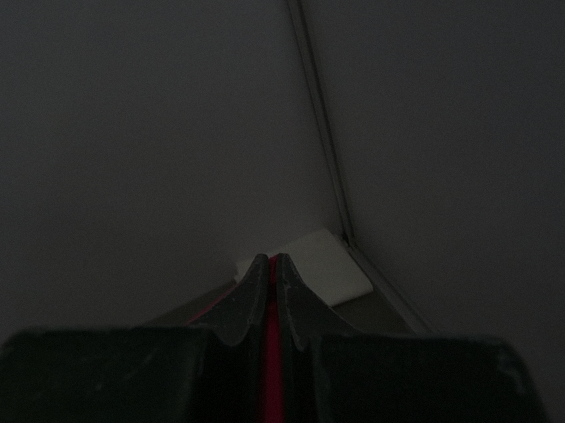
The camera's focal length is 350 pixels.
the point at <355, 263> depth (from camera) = 76.3 cm
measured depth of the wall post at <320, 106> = 69.3 cm
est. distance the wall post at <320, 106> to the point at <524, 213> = 44.7 cm
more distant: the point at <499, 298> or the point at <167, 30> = the point at <167, 30>
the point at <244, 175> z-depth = 74.6 cm
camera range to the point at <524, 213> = 33.9 cm
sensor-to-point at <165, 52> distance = 57.5 cm
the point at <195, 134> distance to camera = 66.4 cm
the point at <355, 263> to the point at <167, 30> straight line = 57.6 cm
